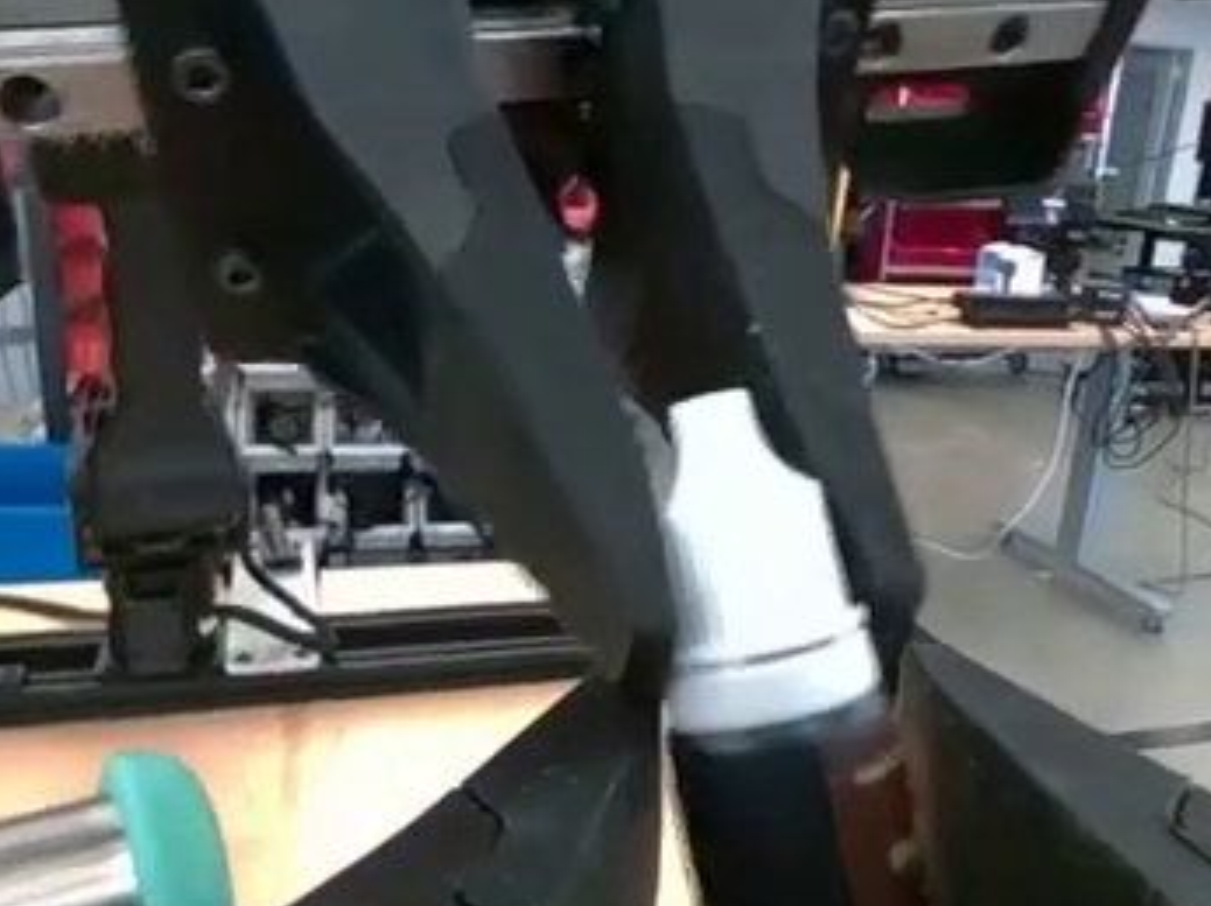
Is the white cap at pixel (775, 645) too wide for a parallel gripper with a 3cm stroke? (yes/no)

no

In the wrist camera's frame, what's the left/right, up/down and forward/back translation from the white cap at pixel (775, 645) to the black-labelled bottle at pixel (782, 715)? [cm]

right 0.0cm, then down 0.5cm, then back 0.1cm

